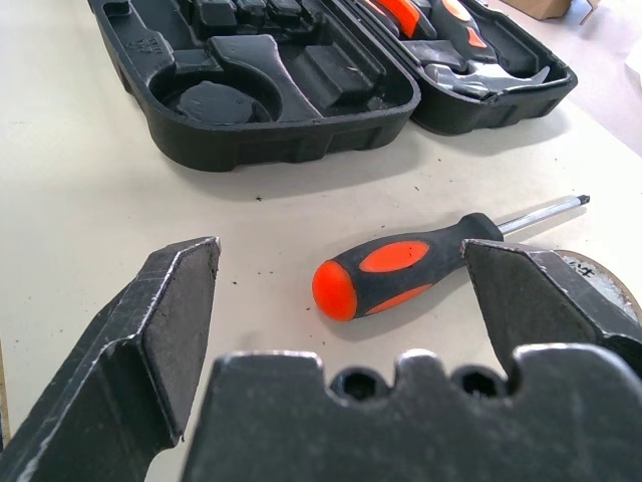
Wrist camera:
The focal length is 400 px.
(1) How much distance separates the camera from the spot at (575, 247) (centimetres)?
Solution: 20 centimetres
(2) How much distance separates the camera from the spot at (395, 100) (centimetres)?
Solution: 22 centimetres
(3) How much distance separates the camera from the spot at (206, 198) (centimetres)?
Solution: 16 centimetres
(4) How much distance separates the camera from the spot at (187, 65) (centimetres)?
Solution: 19 centimetres
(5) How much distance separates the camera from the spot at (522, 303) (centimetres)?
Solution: 8 centimetres
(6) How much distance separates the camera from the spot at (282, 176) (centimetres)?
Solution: 18 centimetres
